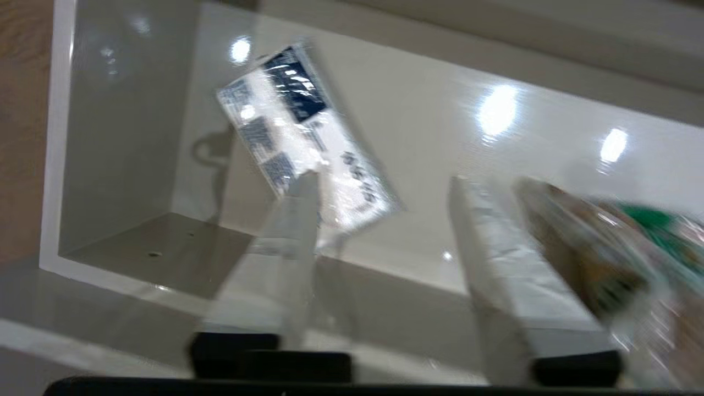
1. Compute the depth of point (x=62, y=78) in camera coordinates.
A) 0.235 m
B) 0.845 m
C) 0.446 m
A) 0.235 m
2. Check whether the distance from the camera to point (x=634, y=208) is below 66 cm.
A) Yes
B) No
A) Yes
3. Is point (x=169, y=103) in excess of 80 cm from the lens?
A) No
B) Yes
A) No
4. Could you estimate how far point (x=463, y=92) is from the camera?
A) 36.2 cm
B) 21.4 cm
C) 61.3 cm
A) 36.2 cm
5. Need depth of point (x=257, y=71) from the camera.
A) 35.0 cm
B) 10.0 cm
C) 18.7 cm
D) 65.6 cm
A) 35.0 cm
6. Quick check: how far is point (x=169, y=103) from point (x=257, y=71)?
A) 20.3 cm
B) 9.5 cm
B) 9.5 cm
